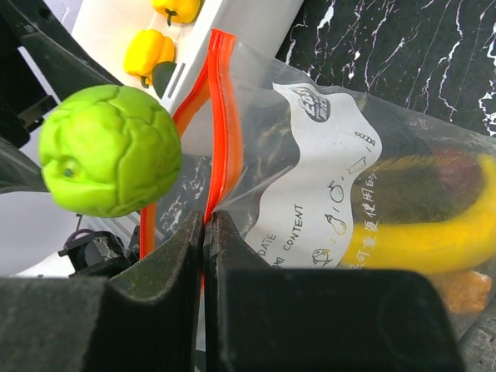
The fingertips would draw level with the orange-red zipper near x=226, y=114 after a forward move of 1.5 in.
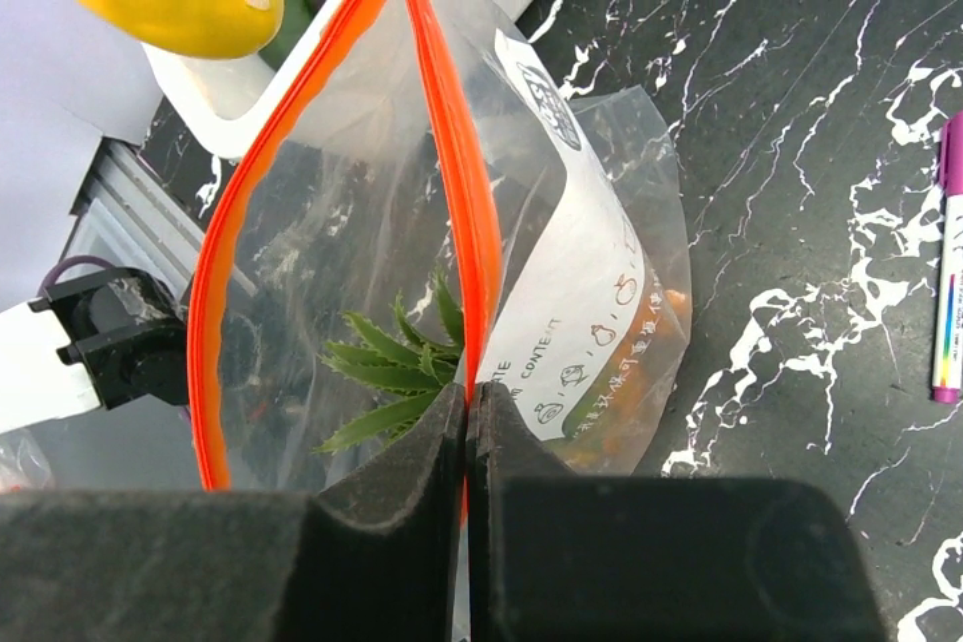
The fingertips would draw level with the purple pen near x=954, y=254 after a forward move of 4.6 in.
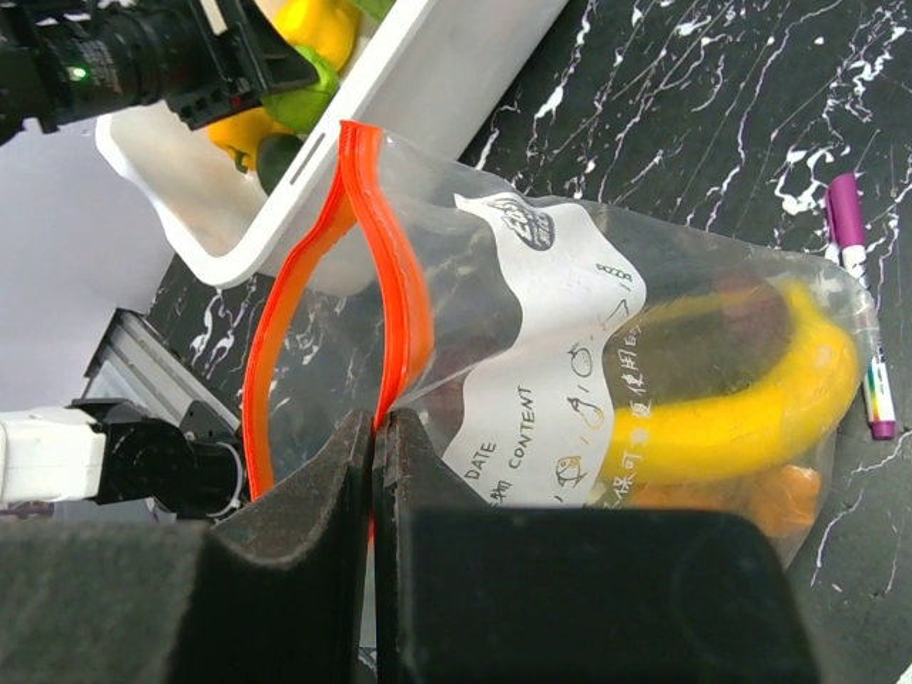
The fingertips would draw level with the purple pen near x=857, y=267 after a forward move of 5.9 in.
